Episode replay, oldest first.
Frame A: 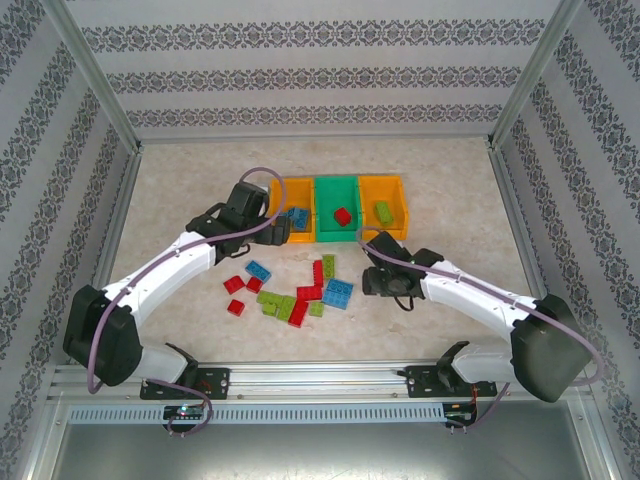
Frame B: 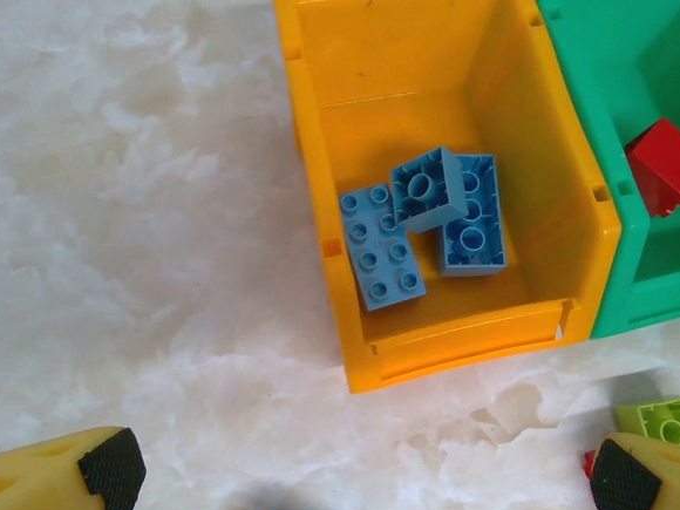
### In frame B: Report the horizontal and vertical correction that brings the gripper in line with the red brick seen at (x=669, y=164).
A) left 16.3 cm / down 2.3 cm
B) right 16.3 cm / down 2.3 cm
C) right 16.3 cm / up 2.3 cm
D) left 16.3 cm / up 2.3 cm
C) right 16.3 cm / up 2.3 cm

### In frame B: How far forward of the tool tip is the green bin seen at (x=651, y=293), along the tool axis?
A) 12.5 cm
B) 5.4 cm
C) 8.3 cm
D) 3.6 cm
A) 12.5 cm

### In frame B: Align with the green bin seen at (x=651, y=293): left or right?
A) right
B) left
A) right

